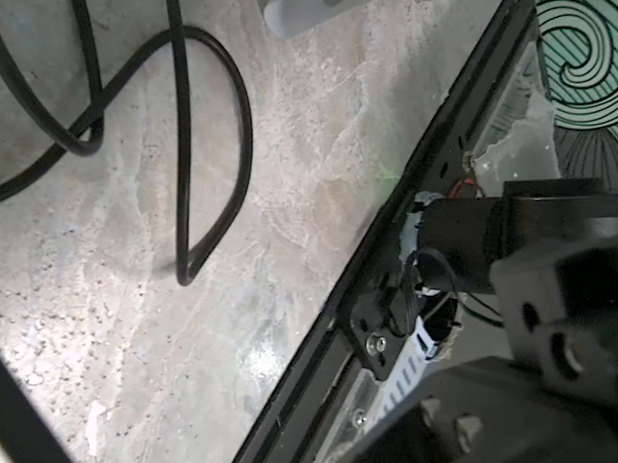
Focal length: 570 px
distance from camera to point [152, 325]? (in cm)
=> 25.8
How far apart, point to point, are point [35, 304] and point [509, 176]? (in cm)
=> 46.3
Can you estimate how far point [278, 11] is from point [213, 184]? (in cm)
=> 9.2
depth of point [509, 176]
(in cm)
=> 56.5
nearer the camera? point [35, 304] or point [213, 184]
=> point [35, 304]
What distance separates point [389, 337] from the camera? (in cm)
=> 39.1
